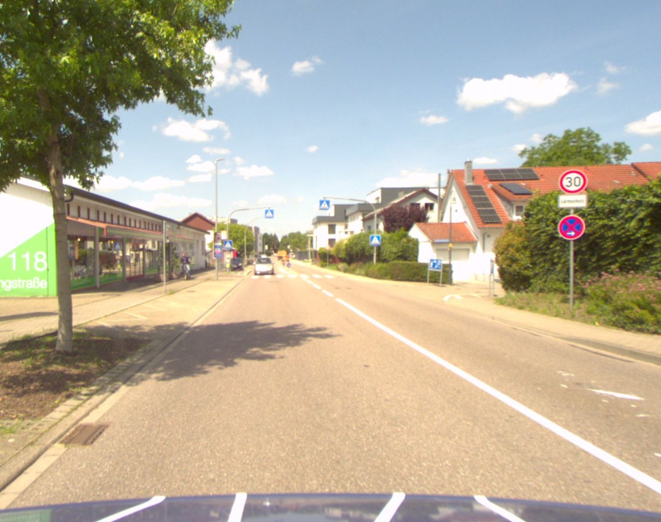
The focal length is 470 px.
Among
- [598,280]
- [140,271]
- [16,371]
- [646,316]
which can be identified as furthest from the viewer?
[140,271]

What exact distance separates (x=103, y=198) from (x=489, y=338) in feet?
55.9

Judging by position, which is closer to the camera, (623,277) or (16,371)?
(16,371)

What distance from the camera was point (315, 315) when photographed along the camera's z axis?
13.2 m

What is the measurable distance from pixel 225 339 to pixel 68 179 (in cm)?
480

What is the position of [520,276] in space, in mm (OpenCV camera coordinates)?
(6193, 544, 17540)

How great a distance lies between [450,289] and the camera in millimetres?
27128

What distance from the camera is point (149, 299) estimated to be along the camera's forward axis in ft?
53.5

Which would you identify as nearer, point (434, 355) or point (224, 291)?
point (434, 355)

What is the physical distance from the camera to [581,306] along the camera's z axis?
13.8 metres

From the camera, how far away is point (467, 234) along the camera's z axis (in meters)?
35.0

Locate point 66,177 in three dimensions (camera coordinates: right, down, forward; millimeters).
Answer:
(-3745, -1185, 5972)

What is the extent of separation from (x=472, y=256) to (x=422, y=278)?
18.1 feet

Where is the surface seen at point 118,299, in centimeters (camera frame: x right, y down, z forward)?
(-799, 145, 1614)

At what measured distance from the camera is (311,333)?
405 inches

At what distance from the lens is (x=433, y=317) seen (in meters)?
13.6

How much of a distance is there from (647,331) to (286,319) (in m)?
7.56

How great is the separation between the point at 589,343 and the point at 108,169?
382 inches

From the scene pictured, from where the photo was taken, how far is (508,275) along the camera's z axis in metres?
18.3

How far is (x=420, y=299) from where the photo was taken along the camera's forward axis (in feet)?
62.6

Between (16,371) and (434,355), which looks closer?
(16,371)

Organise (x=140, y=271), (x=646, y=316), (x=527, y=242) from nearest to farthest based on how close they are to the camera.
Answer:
1. (x=646, y=316)
2. (x=527, y=242)
3. (x=140, y=271)

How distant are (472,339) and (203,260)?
51471 millimetres
